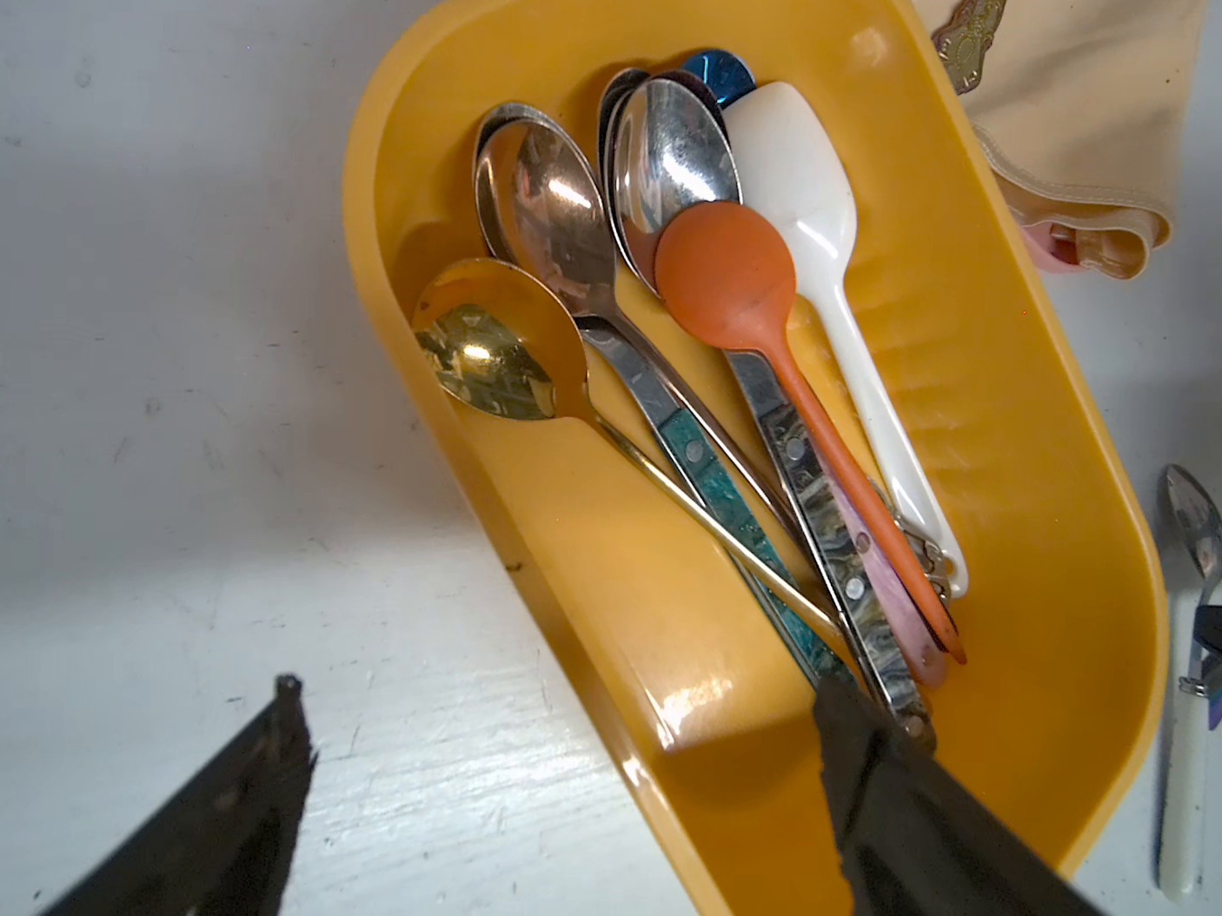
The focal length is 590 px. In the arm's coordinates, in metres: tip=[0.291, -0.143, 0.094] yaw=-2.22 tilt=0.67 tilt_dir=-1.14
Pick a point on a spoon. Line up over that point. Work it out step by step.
Spoon: pixel (1195, 522)
Where the gripper would land: (465, 597)
Error right in the image ≈ 0.361 m
Error up in the image ≈ 0.005 m
Image right, in the arm's axes = (cos(yaw), sin(yaw)) = (cos(-2.22), sin(-2.22)) = (-0.605, -0.797)
Image up, in the arm's axes = (-sin(yaw), cos(yaw)) = (0.797, -0.605)
Move = error right × image right + error up × image up = 0.361 × (-0.605, -0.797) + 0.005 × (0.797, -0.605) = (-0.214, -0.291) m
Goal = tip + move = (0.291, -0.143) + (-0.214, -0.291) = (0.077, -0.434) m
Length of the move = √((-0.214)² + (-0.291)²) = 0.361 m
Already lined up (within 0.02 m)? 0.361 ≥ 0.02, so no
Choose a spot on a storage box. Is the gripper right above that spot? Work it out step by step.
Storage box: pixel (1042, 380)
Where the gripper would land: (465, 597)
Error right in the image ≈ 0.157 m
Error up in the image ≈ 0.059 m
Image right, in the arm's axes = (cos(yaw), sin(yaw)) = (cos(-2.22), sin(-2.22)) = (-0.605, -0.797)
Image up, in the arm's axes = (-sin(yaw), cos(yaw)) = (0.797, -0.605)
Move = error right × image right + error up × image up = 0.157 × (-0.605, -0.797) + 0.059 × (0.797, -0.605) = (-0.048, -0.161) m
Goal = tip + move = (0.291, -0.143) + (-0.048, -0.161) = (0.243, -0.304) m
Length of the move = √((-0.048)² + (-0.161)²) = 0.168 m
Lined up (within 0.02 m)? 0.168 ≥ 0.02, so no
